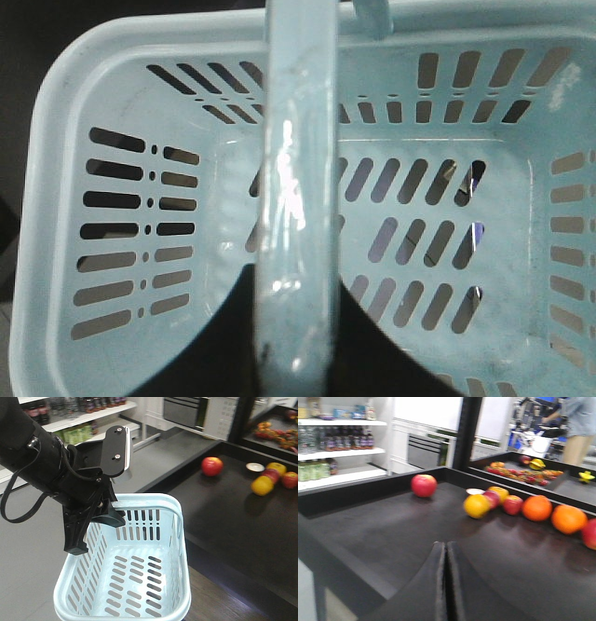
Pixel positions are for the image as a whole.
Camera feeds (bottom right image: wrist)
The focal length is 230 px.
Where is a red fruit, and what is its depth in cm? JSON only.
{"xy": [590, 533], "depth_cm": 69.4}
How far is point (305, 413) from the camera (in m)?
2.153
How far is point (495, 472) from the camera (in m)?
1.360
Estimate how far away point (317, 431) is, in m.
2.362
